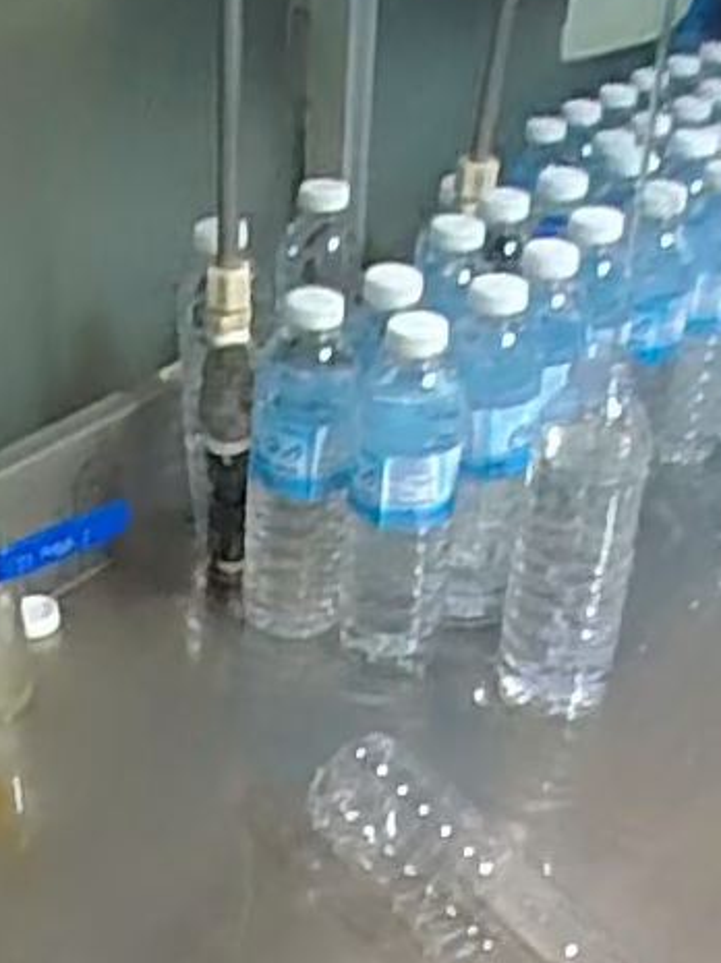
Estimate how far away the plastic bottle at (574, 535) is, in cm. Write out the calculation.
Edges: (614, 358), (551, 716)
Real span ≈ 19.2 cm
Apparent span = sqrt((614 - 551)^2 + (716 - 358)^2) = 364 px
Focal length ≈ 1350 px
Depth = focal length * real span / apparent span = 1350 * 19.2 / 364 = 71.2 cm
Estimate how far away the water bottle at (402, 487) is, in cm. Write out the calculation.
Edges: (424, 310), (391, 666)
Real span ≈ 19.6 cm
Apparent span = sqrt((424 - 391)^2 + (666 - 310)^2) = 358 px
Depth = focal length * real span / apparent span = 1350 * 19.6 / 358 = 73.9 cm
